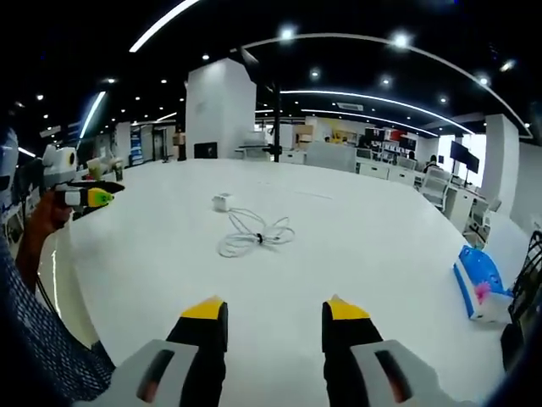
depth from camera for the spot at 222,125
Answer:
2604 millimeters
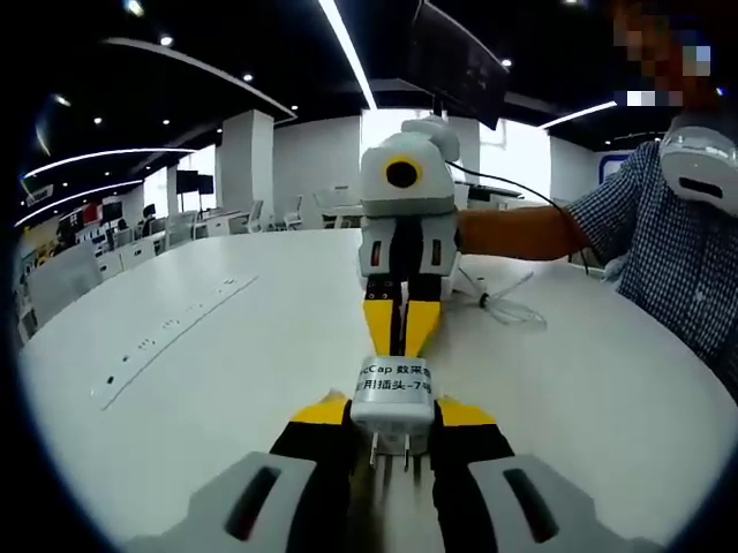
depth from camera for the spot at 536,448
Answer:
92 millimeters
